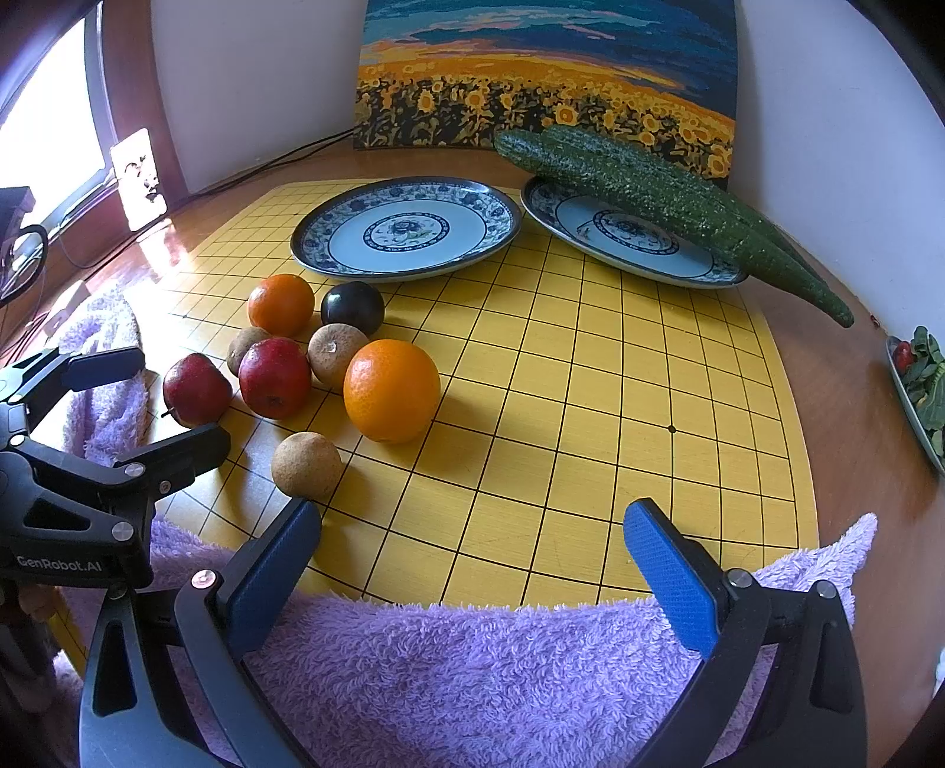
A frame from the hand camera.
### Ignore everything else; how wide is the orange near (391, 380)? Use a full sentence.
Width-wise, the orange near (391, 380) comes in at 3.2 centimeters.

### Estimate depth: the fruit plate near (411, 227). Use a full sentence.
Seen from the camera, the fruit plate near (411, 227) lies at a depth of 22.1 centimeters.

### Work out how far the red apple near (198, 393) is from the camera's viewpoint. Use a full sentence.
The scene depth at the red apple near (198, 393) is 11.6 centimeters.

